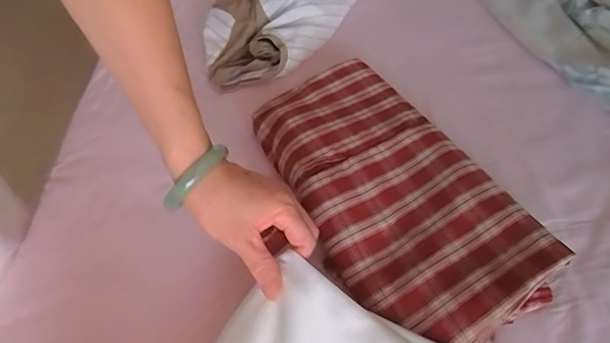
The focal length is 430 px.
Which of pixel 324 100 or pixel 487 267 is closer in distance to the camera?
pixel 487 267

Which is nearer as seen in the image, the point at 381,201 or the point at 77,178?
the point at 381,201

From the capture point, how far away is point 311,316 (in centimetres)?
35.3

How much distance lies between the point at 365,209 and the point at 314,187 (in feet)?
0.183

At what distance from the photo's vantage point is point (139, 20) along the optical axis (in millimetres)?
330

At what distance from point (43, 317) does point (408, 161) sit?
1.232ft

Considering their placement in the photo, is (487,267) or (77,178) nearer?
(487,267)

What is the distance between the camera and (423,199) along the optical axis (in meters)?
0.422

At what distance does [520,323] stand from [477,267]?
0.059m

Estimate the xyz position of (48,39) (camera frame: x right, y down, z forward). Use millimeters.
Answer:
(-1103, -582, 2022)

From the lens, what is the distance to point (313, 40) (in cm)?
63.4

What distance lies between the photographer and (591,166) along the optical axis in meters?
0.449

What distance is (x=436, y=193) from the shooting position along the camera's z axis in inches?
16.47

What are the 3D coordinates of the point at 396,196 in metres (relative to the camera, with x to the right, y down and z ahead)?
(0.094, 0.025, 0.435)

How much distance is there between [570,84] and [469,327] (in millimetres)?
368

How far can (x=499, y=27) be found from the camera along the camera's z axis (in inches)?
24.89

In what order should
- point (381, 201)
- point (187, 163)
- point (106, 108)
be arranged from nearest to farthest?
1. point (187, 163)
2. point (381, 201)
3. point (106, 108)

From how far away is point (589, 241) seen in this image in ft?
1.307

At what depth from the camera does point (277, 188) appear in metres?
0.373

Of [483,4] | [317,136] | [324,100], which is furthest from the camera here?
[483,4]

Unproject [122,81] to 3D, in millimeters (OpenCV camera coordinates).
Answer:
(-136, -69, 345)

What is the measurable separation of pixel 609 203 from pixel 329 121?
31.3cm

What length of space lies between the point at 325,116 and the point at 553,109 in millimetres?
288
